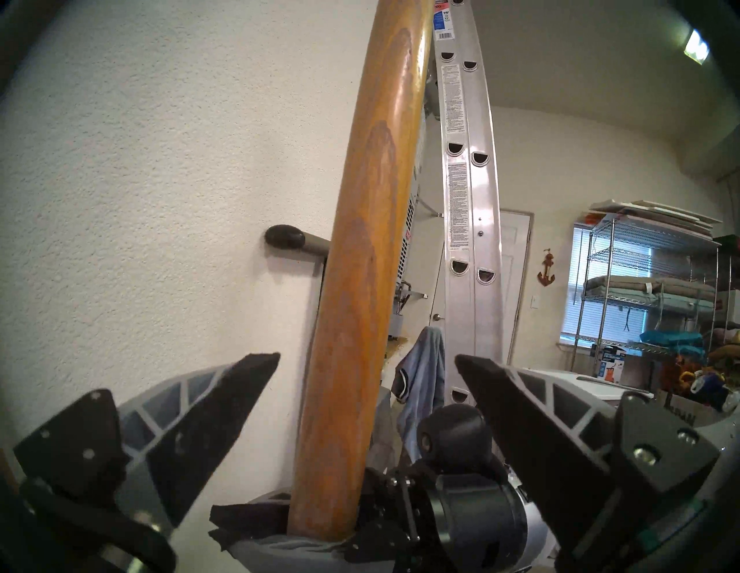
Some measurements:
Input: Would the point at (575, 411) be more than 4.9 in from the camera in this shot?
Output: No
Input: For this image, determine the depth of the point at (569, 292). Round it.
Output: Around 246 cm
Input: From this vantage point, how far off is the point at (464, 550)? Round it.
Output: Around 12 cm
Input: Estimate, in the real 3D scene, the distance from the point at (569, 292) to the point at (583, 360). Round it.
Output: Around 64 cm
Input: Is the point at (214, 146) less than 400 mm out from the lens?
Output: Yes
